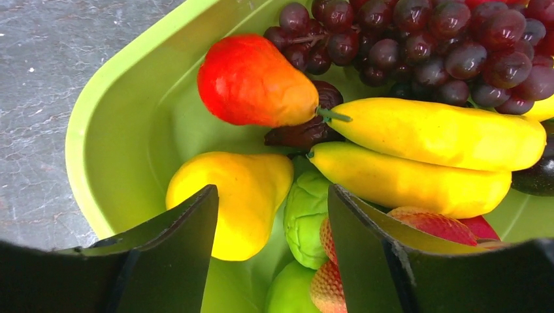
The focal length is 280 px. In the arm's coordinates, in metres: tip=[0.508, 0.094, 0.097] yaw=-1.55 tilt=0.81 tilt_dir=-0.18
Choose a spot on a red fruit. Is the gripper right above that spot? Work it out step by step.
Red fruit: pixel (326, 287)
Spot straight below the gripper: (264, 180)
Gap right in the image ~ 0.030 m
Gap up in the image ~ -0.057 m
Image right, in the arm's axes = (cos(yaw), sin(yaw)) = (cos(-1.55), sin(-1.55)) = (0.021, -1.000)
Image up, in the arm's axes = (-sin(yaw), cos(yaw)) = (1.000, 0.021)
Move = gap right * image right + gap up * image up = 0.030 * (0.021, -1.000) + (-0.057) * (1.000, 0.021) = (-0.056, -0.031) m
New position = tip + move = (0.508, 0.094) + (-0.056, -0.031) = (0.452, 0.063) m
Length of the move = sqrt((-0.056)**2 + (-0.031)**2) = 0.064 m
Lined up (within 0.02 m)? 0.064 >= 0.02, so no
